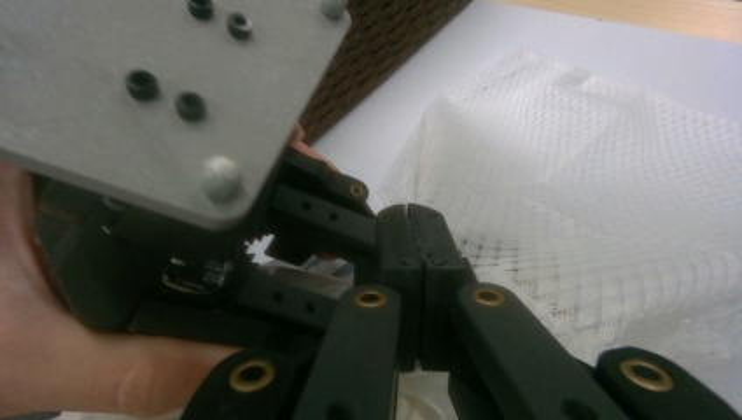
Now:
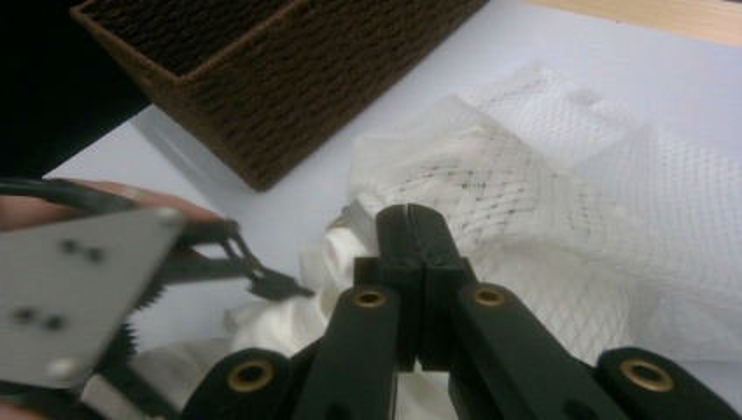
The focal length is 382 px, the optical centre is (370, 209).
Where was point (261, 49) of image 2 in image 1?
hidden
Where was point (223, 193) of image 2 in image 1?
hidden
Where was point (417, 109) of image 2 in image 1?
[400, 113]
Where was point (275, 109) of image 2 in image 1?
hidden
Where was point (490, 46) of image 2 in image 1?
[473, 46]
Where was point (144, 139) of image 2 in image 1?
hidden
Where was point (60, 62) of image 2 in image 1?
hidden
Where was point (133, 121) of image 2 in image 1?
hidden
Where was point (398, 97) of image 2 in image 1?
[380, 102]
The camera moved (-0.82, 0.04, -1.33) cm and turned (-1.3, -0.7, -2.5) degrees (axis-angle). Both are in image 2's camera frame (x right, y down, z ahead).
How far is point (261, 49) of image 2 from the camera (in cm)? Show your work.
In image 1: hidden, so can't triangulate
Depth ~ 27.2 cm
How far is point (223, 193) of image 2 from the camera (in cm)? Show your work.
In image 1: hidden, so can't triangulate
Depth ~ 35.5 cm
